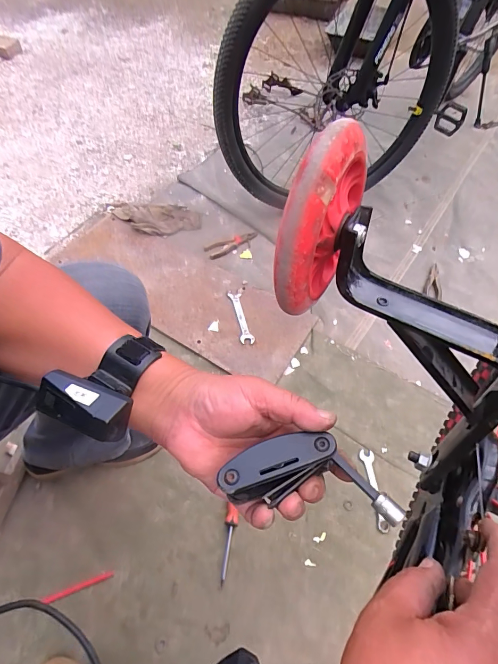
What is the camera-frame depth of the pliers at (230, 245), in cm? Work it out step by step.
Opposite edges: (209, 255), (257, 234)
Actual span across the line of sight ≈ 16.1 cm
Span in pixels = √((257 - 209)² + (255 - 234)²) = 52 px
Focal length ≈ 360 px
Depth = focal length · actual span / span in pixels = 360 · 16.1 / 52 = 111.5 cm
